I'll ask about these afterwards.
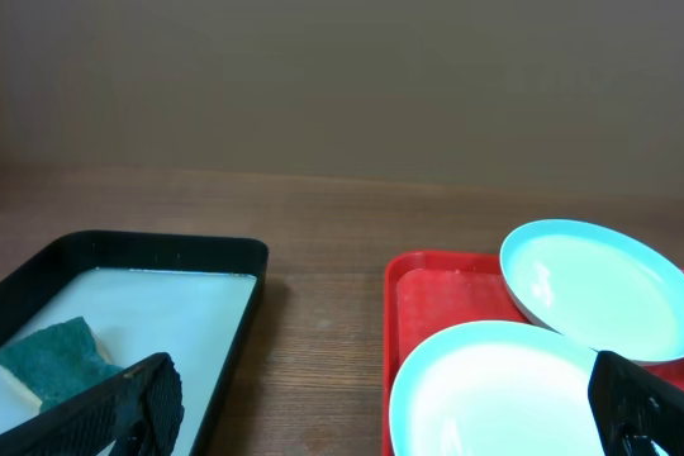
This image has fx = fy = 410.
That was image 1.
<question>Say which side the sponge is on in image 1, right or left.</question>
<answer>left</answer>
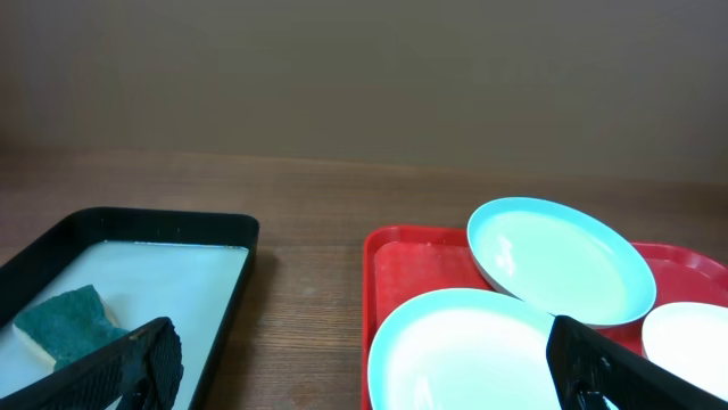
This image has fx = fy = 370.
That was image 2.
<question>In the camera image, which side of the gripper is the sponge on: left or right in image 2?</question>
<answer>left</answer>
